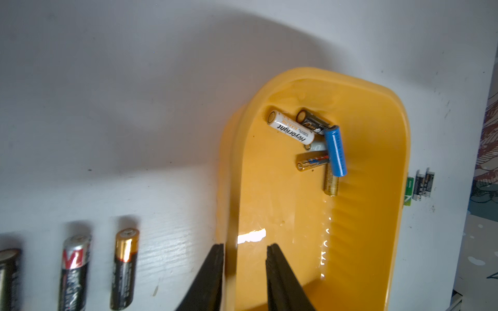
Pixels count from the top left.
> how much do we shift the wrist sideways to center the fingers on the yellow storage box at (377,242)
12.7 cm right
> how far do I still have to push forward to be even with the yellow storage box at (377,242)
roughly 5.2 cm
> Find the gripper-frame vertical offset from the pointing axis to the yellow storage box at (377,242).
6.2 cm down
